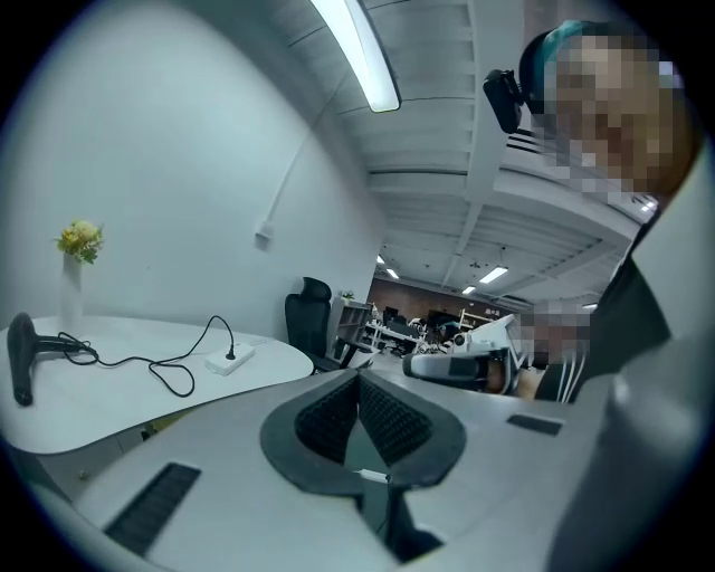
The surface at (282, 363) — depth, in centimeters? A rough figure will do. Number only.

65

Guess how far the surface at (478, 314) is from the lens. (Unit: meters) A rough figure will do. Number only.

4.30

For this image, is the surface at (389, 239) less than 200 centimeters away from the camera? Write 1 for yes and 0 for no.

0

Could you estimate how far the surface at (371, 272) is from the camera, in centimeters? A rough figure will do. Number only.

259

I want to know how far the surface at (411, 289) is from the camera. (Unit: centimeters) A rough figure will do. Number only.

482

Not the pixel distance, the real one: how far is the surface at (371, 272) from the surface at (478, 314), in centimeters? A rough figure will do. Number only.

389

